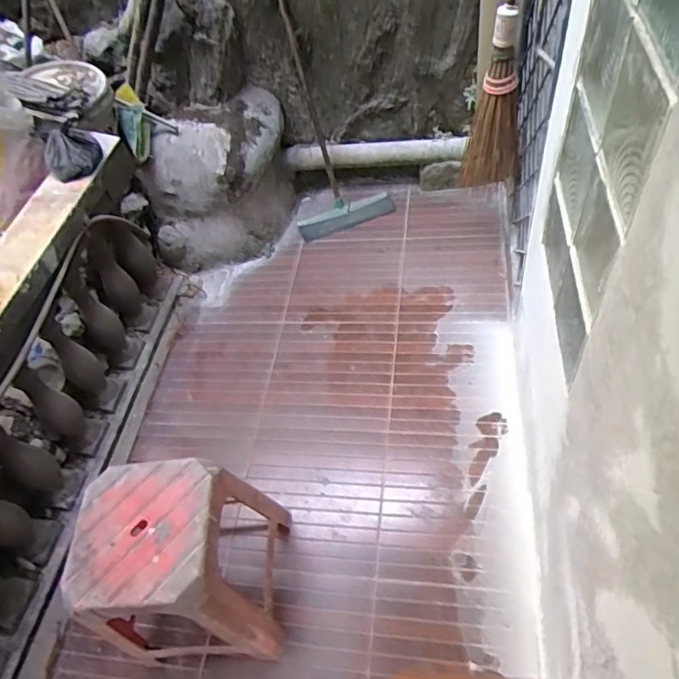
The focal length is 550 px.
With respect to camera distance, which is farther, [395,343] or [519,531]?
[395,343]

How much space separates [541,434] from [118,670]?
1174 millimetres

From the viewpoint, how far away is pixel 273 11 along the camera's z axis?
1.731 meters

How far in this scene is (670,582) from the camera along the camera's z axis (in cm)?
56.2

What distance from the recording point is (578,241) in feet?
2.986

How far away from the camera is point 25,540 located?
1.448 meters

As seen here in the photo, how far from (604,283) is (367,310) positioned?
1.127m

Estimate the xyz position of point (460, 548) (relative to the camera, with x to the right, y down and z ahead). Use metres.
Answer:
(0.300, 0.518, 1.380)

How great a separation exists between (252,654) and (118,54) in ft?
5.875

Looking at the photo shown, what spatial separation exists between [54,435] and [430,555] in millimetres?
1108

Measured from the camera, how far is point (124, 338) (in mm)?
1843

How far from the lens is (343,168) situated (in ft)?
7.003

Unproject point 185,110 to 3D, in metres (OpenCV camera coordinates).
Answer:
(-0.514, -0.762, 1.831)

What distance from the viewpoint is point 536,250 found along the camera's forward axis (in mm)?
1304

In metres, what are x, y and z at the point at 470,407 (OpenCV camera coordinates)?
(0.381, 0.197, 1.610)

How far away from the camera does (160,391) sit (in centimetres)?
180.1

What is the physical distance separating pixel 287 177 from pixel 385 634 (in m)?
1.574

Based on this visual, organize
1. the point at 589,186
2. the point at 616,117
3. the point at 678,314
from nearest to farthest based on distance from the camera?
the point at 678,314 < the point at 616,117 < the point at 589,186

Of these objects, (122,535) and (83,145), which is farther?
(83,145)

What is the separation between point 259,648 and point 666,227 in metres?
1.152

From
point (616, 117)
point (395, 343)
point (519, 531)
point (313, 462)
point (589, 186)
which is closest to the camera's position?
point (616, 117)

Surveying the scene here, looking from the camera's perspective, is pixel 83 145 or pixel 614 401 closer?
pixel 614 401

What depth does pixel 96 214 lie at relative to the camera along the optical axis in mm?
1604
